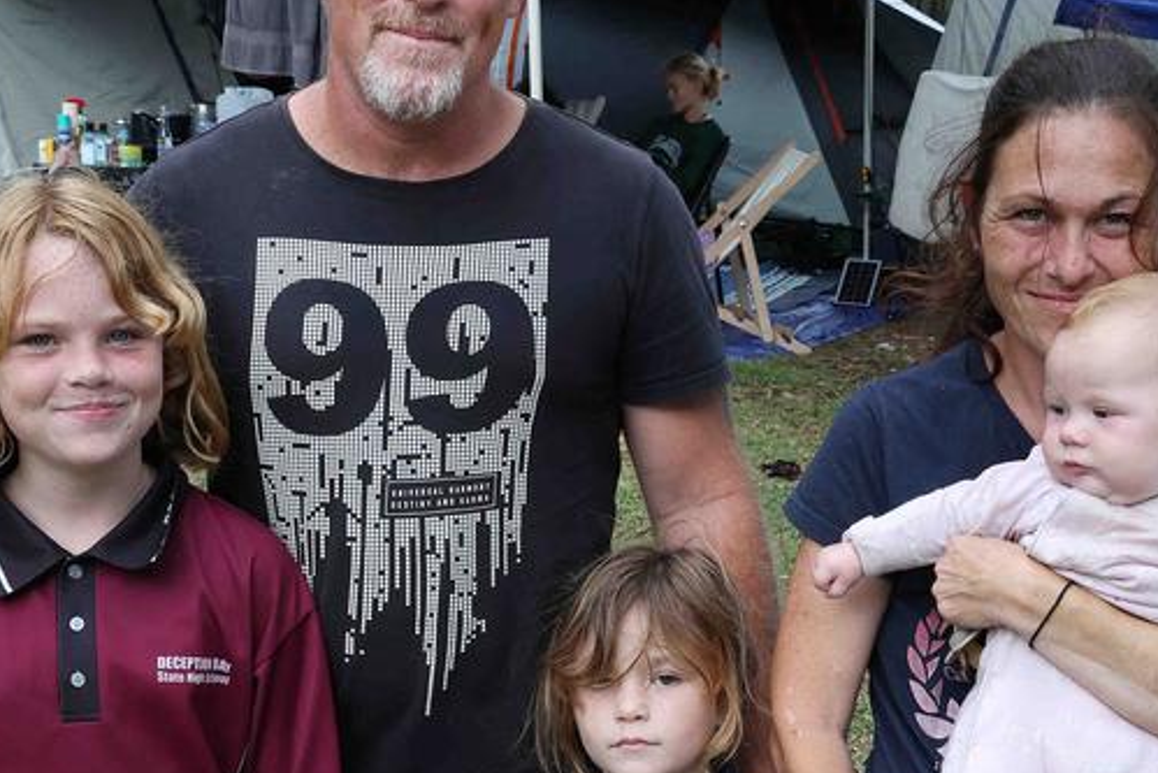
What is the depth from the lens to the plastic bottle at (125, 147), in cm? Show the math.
Opposite edges: (126, 119), (129, 168)
Real size parallel to the image plane ≈ 27.6 cm
Size in the image = sqrt((129 - 126)^2 + (168 - 119)^2) = 49 px
Focal length ≈ 1660 px
Distance = focal length * real size / size in the image = 1660 * 27.6 / 49 = 935.0 cm
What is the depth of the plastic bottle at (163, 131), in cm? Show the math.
Opposite edges: (161, 105), (161, 157)
Real size parallel to the image plane ≈ 30.1 cm
Size in the image = 157 - 105 = 52 px
Distance = focal length * real size / size in the image = 1660 * 30.1 / 52 = 960.9 cm
